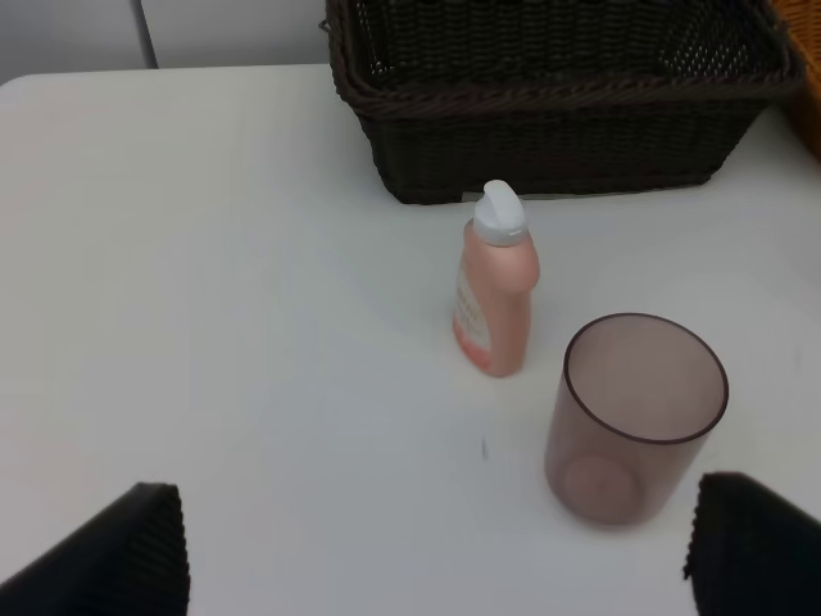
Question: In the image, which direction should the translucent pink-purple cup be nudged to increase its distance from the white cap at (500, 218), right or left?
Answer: Right

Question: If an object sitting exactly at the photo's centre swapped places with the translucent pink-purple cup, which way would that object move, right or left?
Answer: Right

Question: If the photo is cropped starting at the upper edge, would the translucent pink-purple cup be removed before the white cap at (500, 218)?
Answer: No

